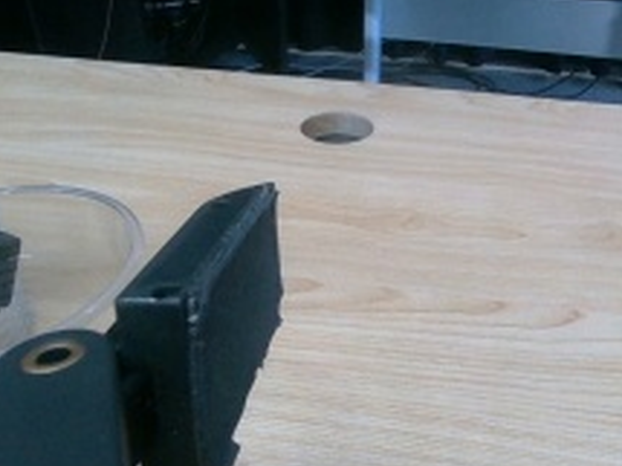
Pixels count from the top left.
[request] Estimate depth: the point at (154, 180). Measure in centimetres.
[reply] The camera is 37.6cm from the point at (154, 180).
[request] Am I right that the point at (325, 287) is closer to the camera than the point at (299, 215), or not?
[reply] yes
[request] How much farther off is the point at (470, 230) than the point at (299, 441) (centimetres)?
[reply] Depth difference is 9.9cm.
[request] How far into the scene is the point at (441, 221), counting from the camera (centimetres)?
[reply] Somewhere near 32.9cm.
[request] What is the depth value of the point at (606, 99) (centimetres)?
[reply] It's roughly 187.8cm from the lens.
